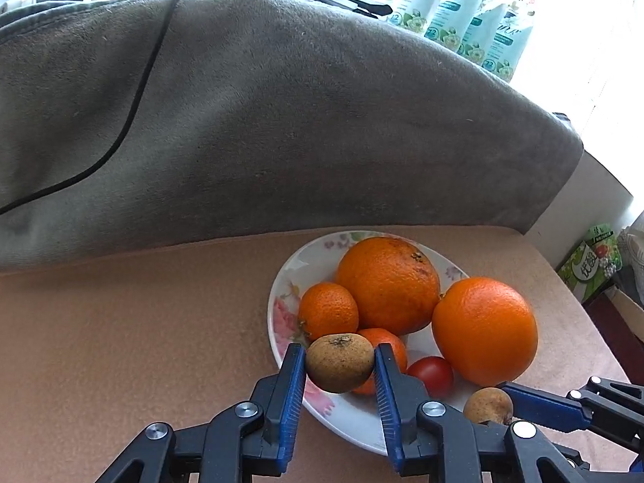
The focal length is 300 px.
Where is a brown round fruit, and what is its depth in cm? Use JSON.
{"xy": [339, 361], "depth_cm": 11.0}
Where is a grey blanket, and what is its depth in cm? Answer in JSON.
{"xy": [284, 110], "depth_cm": 15.5}
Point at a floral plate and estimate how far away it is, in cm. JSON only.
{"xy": [350, 414], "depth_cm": 15.0}
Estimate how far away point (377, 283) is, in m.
0.180
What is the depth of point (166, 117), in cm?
13.2
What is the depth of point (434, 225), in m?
0.323
